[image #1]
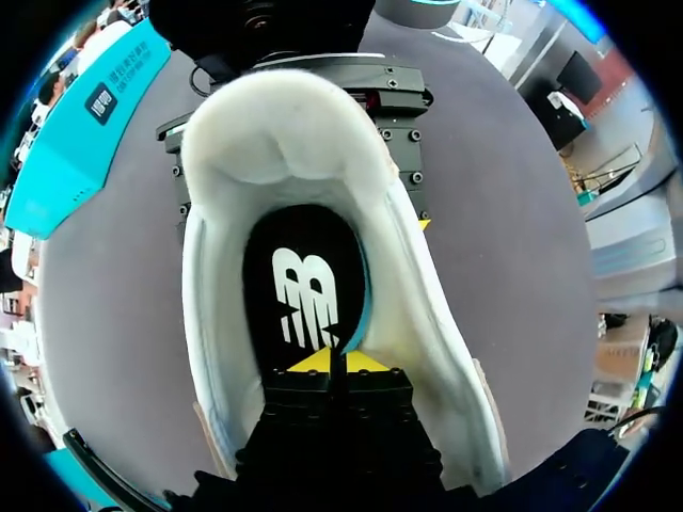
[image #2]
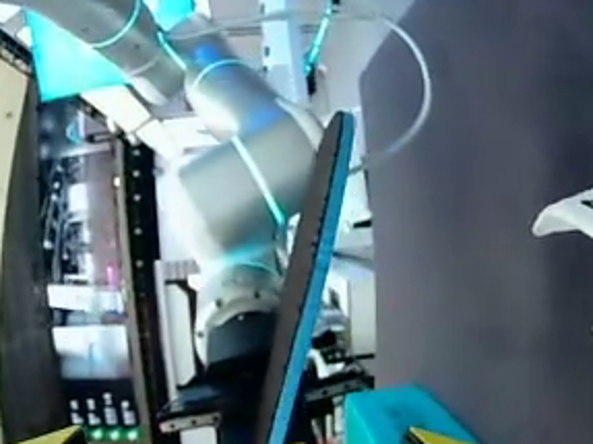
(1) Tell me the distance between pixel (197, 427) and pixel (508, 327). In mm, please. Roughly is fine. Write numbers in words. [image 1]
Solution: two hundred seventy-one millimetres
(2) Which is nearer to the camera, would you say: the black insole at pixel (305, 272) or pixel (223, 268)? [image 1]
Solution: pixel (223, 268)
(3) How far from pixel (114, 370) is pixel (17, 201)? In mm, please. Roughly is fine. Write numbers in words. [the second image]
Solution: three thousand two hundred seven millimetres
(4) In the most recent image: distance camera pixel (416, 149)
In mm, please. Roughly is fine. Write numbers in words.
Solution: seven hundred fourteen millimetres
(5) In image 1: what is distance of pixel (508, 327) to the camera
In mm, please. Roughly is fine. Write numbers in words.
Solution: one hundred forty-six millimetres
